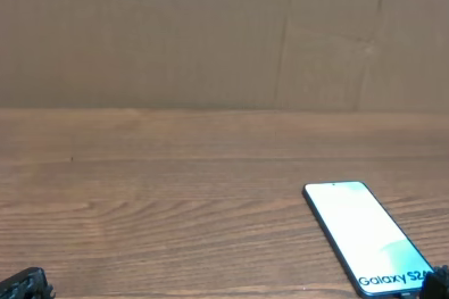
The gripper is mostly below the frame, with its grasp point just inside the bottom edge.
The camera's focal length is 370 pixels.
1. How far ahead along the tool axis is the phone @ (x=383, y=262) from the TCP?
180 millimeters
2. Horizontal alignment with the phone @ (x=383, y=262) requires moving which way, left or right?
Right
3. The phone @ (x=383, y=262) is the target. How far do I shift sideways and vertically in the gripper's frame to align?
136 millimeters right; 151 millimeters down
